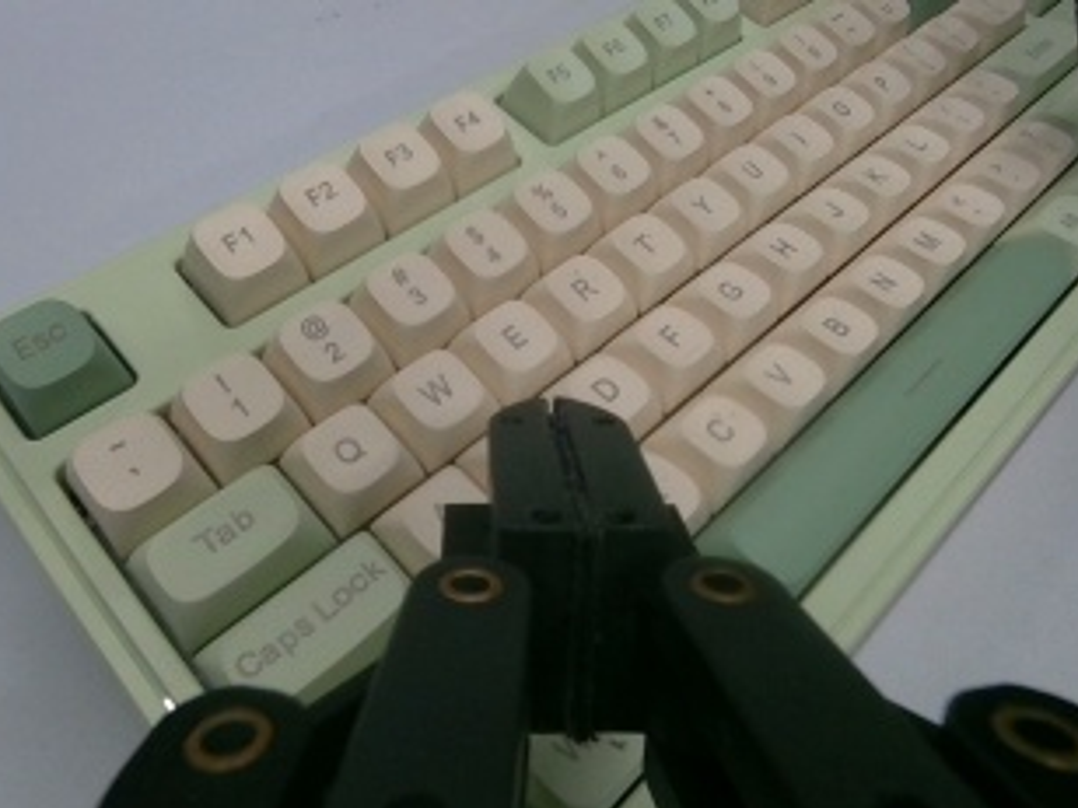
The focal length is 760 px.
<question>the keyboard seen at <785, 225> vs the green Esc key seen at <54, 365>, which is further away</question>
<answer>The keyboard.</answer>
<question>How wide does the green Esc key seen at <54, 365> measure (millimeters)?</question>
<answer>17mm.</answer>
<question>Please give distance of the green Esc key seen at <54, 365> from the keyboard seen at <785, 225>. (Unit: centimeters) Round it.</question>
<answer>15cm.</answer>
